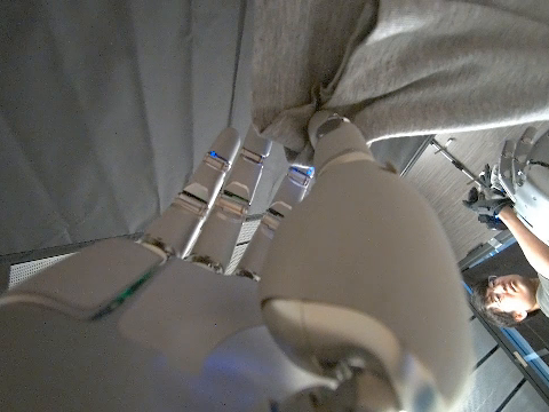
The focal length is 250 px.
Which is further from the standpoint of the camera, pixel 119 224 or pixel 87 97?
pixel 119 224

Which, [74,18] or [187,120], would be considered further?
[187,120]

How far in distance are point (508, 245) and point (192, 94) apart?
6.690 feet

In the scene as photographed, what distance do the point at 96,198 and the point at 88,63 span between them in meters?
0.269

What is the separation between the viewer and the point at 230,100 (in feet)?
1.706

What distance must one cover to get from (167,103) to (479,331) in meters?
2.178

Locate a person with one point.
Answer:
(511, 300)

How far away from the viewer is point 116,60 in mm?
393

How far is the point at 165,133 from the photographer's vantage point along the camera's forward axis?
0.508m

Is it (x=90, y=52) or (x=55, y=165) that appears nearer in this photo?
(x=90, y=52)

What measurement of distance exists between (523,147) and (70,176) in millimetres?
727

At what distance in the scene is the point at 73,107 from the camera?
1.344 ft

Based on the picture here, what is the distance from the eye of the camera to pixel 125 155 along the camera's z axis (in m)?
0.503

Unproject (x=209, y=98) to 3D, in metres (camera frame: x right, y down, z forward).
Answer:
(-0.128, -0.194, 0.500)

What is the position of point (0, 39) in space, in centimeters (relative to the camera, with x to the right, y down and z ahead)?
(-35.7, -20.0, 32.4)

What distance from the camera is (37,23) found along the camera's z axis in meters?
0.329

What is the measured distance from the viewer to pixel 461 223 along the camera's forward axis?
1801 millimetres

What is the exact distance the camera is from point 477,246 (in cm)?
176.6
